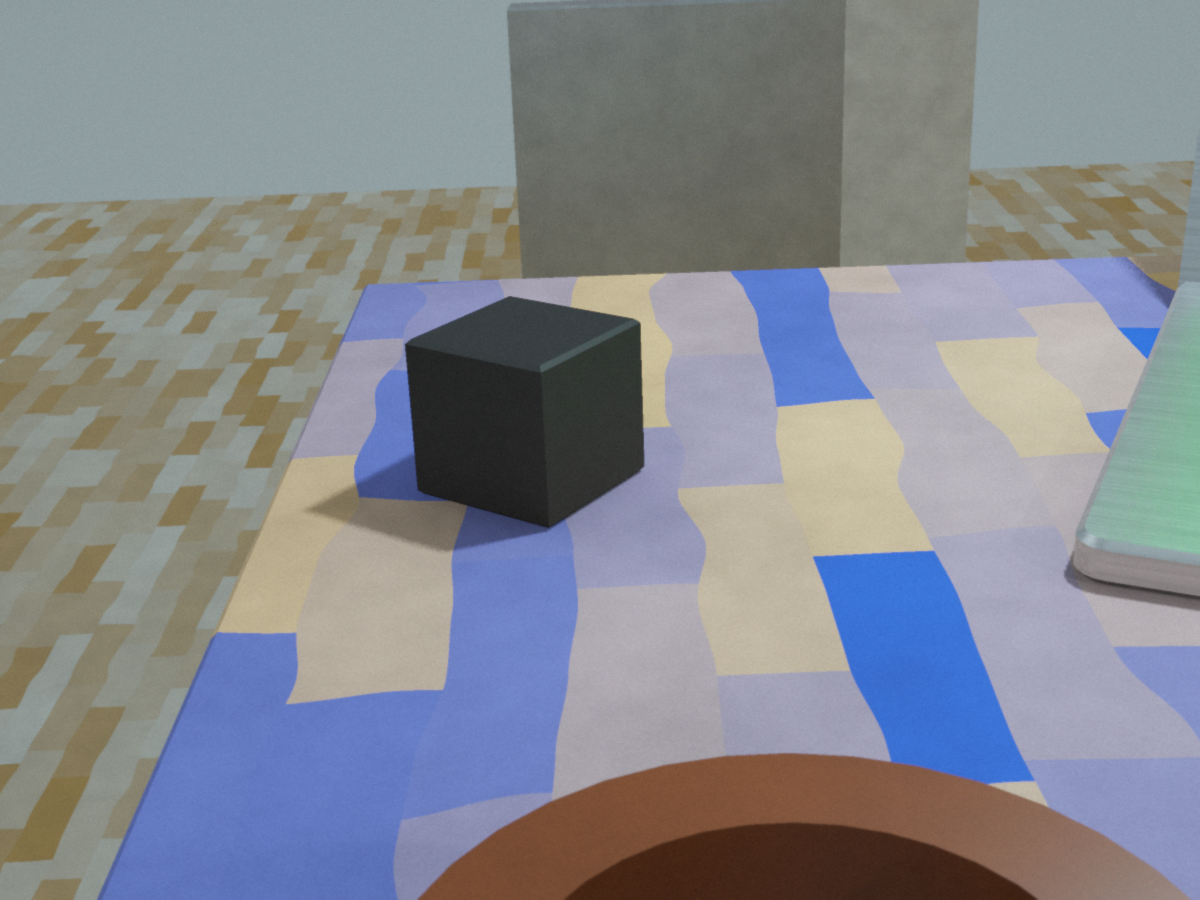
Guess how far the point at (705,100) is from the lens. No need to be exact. 2236 mm
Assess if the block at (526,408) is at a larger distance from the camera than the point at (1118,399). no
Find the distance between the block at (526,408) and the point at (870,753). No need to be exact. 139 mm
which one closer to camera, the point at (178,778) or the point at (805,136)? the point at (178,778)
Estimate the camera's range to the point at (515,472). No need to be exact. 432 mm
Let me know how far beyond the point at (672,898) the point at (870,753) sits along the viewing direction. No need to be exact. 99 mm
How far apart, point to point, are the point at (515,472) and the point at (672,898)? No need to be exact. 212 mm
